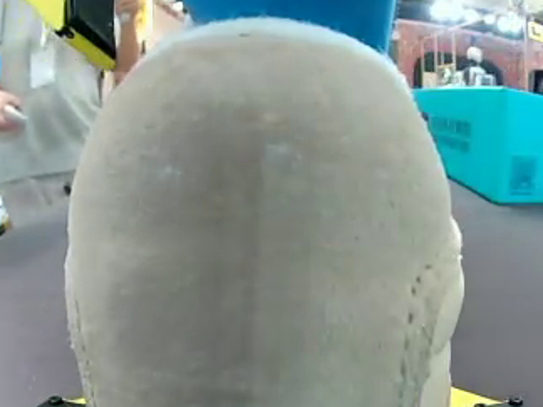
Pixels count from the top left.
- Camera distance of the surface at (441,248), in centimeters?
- about 5.0 centimeters
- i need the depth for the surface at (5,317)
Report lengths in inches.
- about 7.6 inches
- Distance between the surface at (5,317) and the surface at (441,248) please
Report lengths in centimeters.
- about 27.2 centimeters
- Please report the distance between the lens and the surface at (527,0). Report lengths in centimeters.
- about 393.1 centimeters
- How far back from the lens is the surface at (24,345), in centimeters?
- about 16.2 centimeters
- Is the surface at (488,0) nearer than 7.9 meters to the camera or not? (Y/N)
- Y
